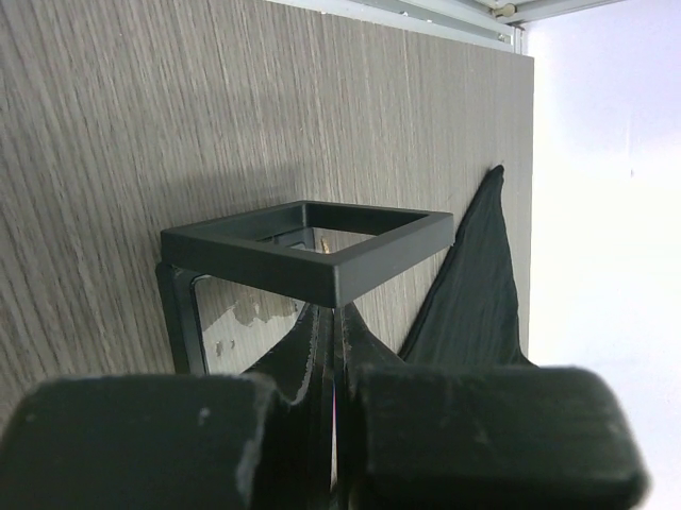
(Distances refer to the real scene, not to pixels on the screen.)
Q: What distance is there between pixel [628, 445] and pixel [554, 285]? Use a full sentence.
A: Between pixel [628, 445] and pixel [554, 285], the distance is 24.8 inches.
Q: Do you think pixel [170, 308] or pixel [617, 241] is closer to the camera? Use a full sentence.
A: Between pixel [617, 241] and pixel [170, 308], the nearer to the camera turns out to be pixel [170, 308].
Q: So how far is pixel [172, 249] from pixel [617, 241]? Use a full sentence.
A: The distance separating pixel [172, 249] and pixel [617, 241] is roughly 22.6 inches.
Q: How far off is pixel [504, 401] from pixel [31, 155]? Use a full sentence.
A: Pixel [31, 155] and pixel [504, 401] sit about 4.7 inches from each other.
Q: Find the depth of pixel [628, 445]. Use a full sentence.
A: The camera sees pixel [628, 445] at a depth of 1.2 inches.
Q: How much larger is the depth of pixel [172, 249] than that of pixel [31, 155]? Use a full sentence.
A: Along the optical axis, pixel [172, 249] is offset behind pixel [31, 155] by 0.9 inches.
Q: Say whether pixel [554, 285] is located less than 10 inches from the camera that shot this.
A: no
